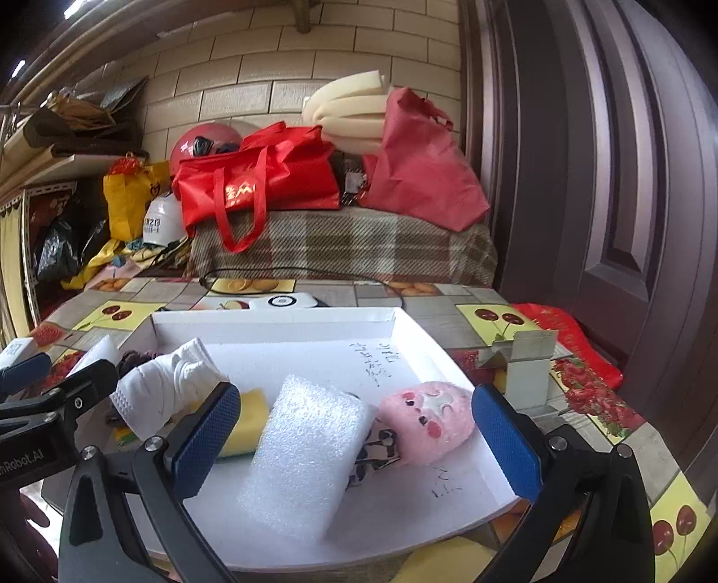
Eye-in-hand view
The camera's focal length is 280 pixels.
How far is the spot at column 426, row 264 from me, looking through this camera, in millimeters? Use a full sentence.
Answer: Measured from the camera, the spot at column 426, row 264 is 584 mm away.
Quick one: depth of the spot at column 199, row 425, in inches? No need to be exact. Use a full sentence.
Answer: The distance between the lens and the spot at column 199, row 425 is 3 in.
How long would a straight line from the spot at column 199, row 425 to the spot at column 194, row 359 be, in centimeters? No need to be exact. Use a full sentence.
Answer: The segment joining the spot at column 199, row 425 and the spot at column 194, row 359 has a length of 10 cm.
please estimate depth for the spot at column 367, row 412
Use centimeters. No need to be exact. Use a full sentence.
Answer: The spot at column 367, row 412 appears at a camera distance of 13 cm.
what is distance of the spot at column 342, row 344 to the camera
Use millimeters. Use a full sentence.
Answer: The spot at column 342, row 344 lies at roughly 308 mm from the camera.
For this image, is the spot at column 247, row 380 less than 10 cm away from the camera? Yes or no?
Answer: No
